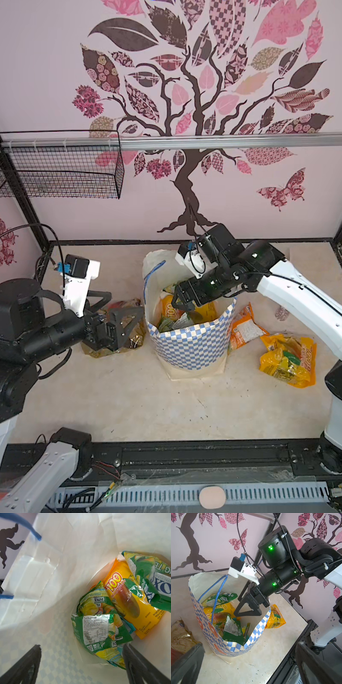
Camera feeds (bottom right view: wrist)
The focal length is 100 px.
Is the yellow gummy packet seen at [224, 607] still farther away than 0.2 m along the line the tool tip is pointing?
A) Yes B) No
Answer:
A)
Sideways, where's the labelled green packet seen at [233, 629] compared to the fingertips?
A) 0.060 m to the right B) 0.060 m to the left
Answer:
B)
From the tips of the fingers, how far forward along the approach axis is the labelled green packet seen at [233, 629]?
A) 0.223 m B) 0.113 m C) 0.439 m
Answer:
A)
